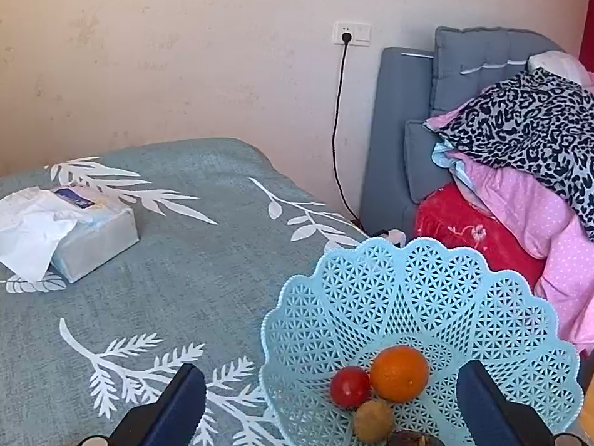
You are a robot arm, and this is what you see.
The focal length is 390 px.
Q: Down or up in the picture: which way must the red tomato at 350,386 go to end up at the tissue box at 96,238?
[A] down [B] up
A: B
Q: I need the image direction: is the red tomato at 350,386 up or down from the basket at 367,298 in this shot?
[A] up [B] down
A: B
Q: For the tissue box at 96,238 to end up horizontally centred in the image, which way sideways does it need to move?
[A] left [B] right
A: B
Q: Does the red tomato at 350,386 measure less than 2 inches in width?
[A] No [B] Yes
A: B
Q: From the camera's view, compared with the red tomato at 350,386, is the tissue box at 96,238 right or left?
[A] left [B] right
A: A
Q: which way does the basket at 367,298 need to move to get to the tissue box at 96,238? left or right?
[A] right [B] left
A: B
